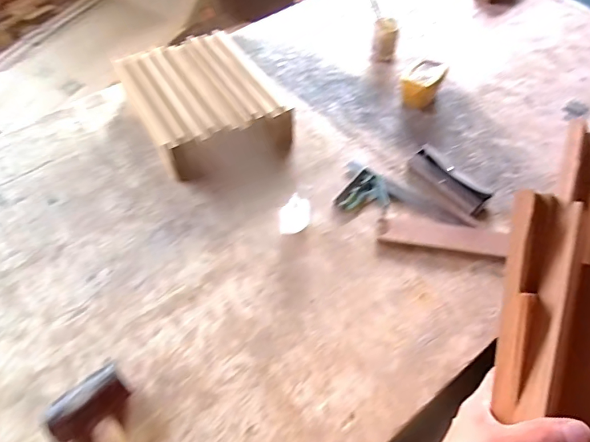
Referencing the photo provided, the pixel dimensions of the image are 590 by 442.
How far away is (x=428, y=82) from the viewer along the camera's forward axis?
91.7 centimetres

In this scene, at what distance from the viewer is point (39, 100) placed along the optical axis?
5.945 feet

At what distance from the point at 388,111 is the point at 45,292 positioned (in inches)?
30.24

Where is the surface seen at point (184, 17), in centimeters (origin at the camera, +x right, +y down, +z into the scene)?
(-53.1, -97.6, 207.8)

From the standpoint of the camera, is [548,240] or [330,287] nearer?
[548,240]

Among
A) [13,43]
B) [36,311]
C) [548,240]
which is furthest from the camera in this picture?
[13,43]

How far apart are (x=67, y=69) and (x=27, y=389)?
1.663 metres

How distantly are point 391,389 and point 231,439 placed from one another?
0.229 meters

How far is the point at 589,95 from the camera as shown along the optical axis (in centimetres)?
100.6

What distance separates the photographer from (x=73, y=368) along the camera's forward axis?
64.2 centimetres

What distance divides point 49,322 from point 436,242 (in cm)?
63.3

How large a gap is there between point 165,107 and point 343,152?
1.177 ft

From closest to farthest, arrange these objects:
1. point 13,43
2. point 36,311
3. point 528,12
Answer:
point 36,311 → point 528,12 → point 13,43

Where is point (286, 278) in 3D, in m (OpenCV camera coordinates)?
(-0.014, 0.096, 0.721)

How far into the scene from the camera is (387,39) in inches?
41.18

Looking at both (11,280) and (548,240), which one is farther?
(11,280)

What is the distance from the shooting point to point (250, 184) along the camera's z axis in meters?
0.838

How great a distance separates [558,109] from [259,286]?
2.490ft

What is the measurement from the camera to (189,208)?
814mm

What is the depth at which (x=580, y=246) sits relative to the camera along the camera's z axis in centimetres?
40.1

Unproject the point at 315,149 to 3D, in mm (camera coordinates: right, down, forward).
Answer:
(42, -146, 886)

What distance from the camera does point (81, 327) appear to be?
677 millimetres

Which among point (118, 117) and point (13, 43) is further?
point (13, 43)
